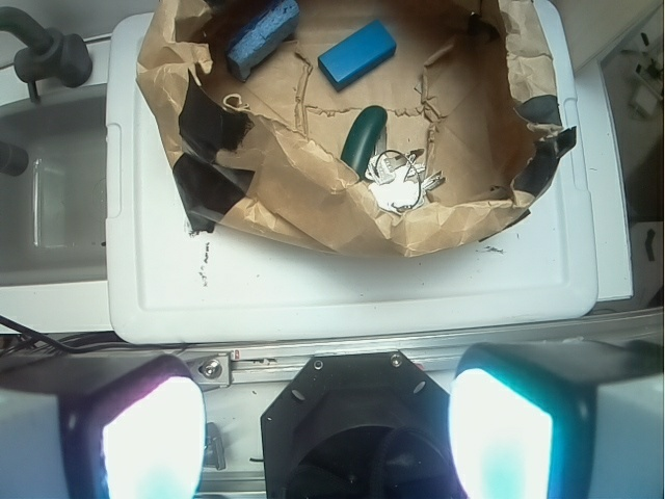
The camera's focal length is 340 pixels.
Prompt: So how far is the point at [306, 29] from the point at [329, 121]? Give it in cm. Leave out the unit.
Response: 8.8

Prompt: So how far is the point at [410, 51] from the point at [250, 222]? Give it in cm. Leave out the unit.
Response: 20.9

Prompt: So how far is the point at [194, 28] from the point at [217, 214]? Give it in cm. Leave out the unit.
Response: 12.9

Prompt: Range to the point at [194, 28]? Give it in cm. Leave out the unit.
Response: 21.9

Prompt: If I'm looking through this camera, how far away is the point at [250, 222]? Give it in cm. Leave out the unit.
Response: 25.6

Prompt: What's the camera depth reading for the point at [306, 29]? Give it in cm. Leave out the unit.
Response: 29.9

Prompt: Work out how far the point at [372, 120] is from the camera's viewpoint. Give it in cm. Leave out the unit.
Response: 28.2

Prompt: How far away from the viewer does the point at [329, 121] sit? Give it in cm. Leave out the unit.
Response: 29.8

